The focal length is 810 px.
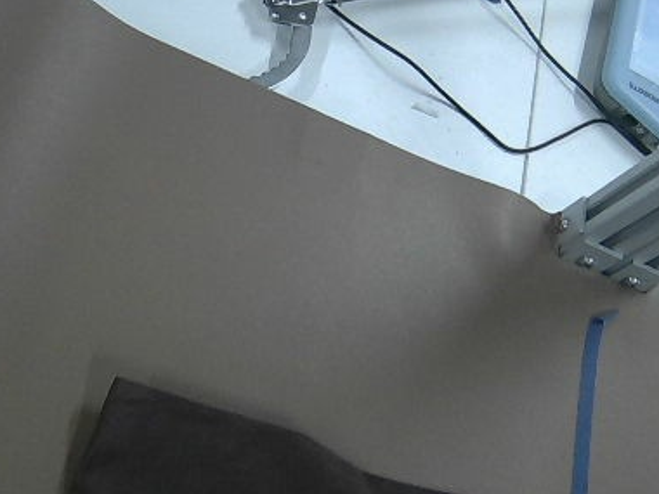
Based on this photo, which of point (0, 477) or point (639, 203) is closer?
point (0, 477)

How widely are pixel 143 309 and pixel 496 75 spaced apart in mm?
440

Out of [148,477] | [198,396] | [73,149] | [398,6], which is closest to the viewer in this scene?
[148,477]

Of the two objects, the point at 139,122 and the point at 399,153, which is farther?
the point at 399,153

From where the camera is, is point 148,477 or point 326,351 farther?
point 326,351

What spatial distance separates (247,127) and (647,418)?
28.2cm

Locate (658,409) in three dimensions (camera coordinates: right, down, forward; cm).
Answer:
(19.0, 9.5, 48.1)

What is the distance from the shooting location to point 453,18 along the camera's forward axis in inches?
28.17

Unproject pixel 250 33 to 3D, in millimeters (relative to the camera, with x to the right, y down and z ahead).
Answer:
(-60, -160, 612)

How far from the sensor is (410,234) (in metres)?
0.46

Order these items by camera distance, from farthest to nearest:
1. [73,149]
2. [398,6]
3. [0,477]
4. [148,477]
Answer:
[398,6], [73,149], [148,477], [0,477]

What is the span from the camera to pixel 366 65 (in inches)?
25.65

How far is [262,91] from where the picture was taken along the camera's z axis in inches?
18.09

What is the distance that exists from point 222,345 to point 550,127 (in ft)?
1.40

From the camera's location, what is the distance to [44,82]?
40.5cm

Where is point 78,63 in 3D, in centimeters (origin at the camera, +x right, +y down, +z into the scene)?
(-13.1, -9.6, 41.8)

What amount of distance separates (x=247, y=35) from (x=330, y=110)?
0.273ft

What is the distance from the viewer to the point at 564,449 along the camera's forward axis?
442mm

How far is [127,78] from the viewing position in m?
0.43

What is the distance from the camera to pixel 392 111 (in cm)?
64.2

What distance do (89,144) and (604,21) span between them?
1.874 feet

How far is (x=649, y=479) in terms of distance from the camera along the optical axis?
0.46 meters

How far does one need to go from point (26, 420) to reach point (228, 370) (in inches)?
3.76
